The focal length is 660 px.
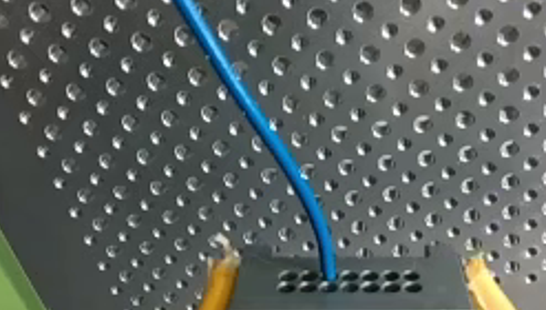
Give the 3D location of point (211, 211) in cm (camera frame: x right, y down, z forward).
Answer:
(-3.3, 3.1, 36.5)

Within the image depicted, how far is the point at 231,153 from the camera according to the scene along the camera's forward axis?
338mm

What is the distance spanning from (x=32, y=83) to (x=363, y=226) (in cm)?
17.9

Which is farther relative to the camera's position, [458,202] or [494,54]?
[458,202]

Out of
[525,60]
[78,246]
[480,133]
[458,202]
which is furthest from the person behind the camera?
[78,246]

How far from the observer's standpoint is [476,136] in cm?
31.4

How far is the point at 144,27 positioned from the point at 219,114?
0.170 ft

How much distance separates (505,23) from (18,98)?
22.8cm

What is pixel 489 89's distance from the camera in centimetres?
30.0

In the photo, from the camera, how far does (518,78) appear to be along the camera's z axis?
295mm

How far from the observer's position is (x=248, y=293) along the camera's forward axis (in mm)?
115

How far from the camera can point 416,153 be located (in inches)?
12.76

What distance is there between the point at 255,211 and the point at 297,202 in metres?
0.023

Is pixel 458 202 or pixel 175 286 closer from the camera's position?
pixel 458 202

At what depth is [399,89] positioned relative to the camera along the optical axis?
306 millimetres

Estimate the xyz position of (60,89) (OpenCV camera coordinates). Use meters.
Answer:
(-0.099, -0.030, 0.328)

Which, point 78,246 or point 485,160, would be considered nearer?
point 485,160

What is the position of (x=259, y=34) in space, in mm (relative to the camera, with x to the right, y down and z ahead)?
(-6, -53, 299)

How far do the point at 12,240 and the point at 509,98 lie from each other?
0.281 meters

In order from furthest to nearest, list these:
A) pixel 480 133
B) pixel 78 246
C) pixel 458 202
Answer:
pixel 78 246 → pixel 458 202 → pixel 480 133

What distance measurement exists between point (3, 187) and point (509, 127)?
0.262m

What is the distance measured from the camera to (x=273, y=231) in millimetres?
364

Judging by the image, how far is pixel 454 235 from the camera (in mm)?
353
